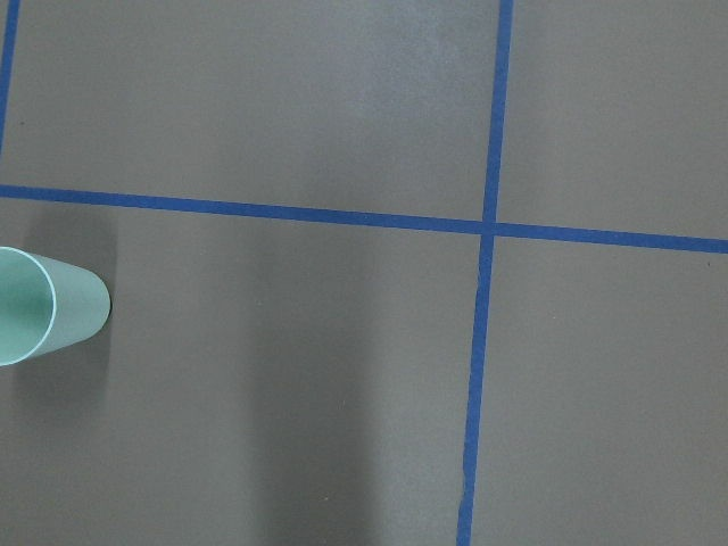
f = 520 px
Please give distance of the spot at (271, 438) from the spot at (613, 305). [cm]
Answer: 27.6
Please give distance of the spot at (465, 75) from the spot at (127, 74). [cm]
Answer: 27.0
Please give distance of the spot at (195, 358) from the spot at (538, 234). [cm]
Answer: 28.0
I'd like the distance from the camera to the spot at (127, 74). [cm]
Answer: 42.4
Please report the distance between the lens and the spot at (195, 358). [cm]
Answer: 40.9
